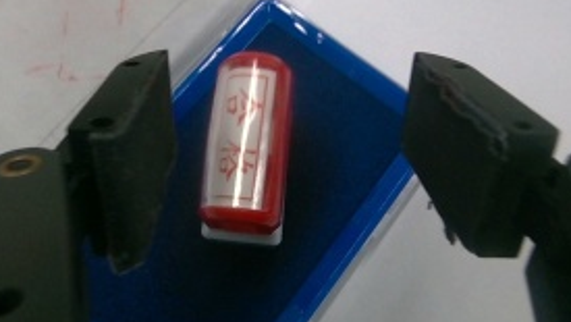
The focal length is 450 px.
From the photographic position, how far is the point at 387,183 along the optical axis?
15.6cm

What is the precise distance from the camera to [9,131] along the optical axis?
0.540 ft

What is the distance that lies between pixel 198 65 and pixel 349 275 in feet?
0.299

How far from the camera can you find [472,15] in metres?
0.190

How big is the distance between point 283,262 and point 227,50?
76mm

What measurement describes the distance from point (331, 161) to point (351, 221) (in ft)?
0.070

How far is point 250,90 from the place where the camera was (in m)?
0.102

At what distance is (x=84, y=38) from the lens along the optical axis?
6.93 inches

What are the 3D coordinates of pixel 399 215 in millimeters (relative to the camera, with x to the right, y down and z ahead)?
(41, 19, 168)

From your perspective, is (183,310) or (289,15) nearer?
(183,310)

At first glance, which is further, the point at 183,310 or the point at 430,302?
the point at 430,302

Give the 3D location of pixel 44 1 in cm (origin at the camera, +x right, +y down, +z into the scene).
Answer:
(-10.1, -6.7, 17.8)

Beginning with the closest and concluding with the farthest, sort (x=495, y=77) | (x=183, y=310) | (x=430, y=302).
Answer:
(x=183, y=310) < (x=430, y=302) < (x=495, y=77)

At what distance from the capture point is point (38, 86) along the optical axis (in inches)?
6.68

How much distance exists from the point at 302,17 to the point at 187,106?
0.055m

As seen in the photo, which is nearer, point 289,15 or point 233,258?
point 233,258

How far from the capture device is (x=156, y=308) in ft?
0.462

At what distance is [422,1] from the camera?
0.190 meters

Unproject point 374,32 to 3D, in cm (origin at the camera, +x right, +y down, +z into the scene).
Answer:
(3.7, -5.3, 18.5)

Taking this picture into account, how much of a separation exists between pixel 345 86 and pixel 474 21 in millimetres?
70

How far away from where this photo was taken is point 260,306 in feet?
0.471

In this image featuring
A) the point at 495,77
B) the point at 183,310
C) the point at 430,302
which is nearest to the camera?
the point at 183,310

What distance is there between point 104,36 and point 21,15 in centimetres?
3.7
